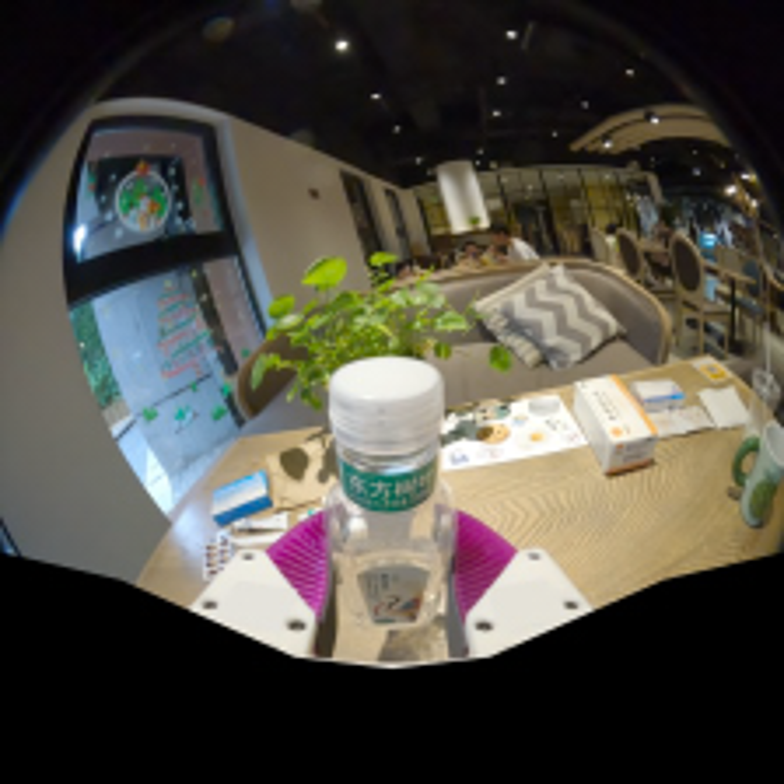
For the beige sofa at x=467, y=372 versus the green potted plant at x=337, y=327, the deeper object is the beige sofa.
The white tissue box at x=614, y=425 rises 5.2 centimetres from the tabletop.
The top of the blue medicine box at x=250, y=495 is 3.3 centimetres above the tabletop.
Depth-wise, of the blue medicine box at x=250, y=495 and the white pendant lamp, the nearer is the blue medicine box.
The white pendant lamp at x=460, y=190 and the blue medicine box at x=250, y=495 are 516.5 centimetres apart.
